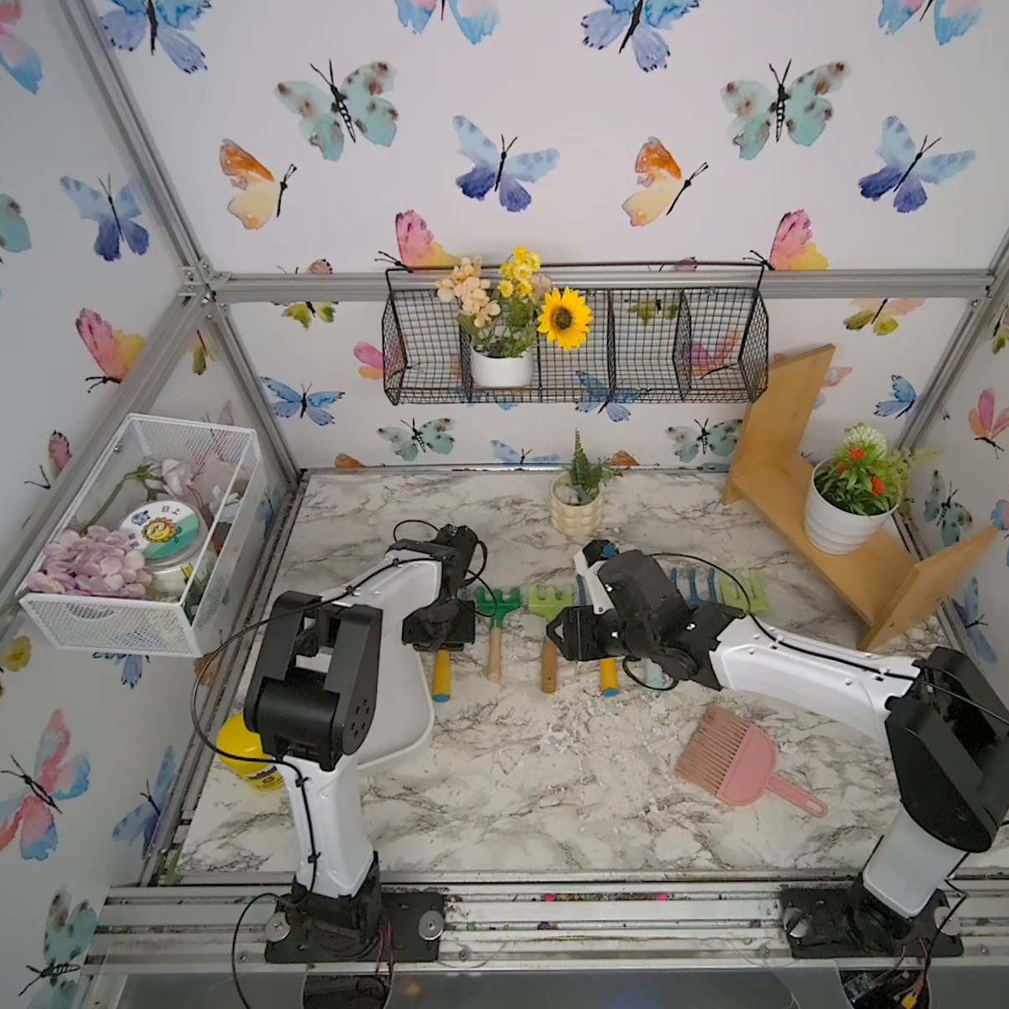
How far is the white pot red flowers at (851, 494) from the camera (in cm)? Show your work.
Real span ≈ 18.3 cm
Edges: (815, 546), (887, 442)
Span in pixels = √((887 - 815)² + (546 - 442)²) = 126 px
Focal length ≈ 630 px
Depth = focal length × real span / span in pixels = 630 × 18.3 / 126 = 91.5 cm
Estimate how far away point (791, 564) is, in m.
1.096
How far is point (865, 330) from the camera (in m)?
1.038
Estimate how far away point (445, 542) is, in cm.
83.0
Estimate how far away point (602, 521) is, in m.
1.150
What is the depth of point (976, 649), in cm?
103.8
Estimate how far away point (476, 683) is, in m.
0.958
